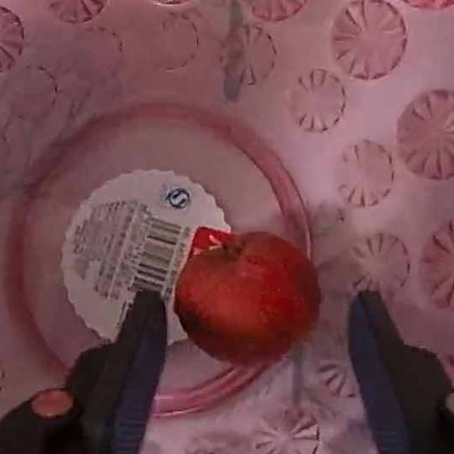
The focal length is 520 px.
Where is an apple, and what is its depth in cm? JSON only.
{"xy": [247, 295], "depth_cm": 11.5}
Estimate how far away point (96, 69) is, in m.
0.168
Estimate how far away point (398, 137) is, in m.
0.139
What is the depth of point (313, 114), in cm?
15.4
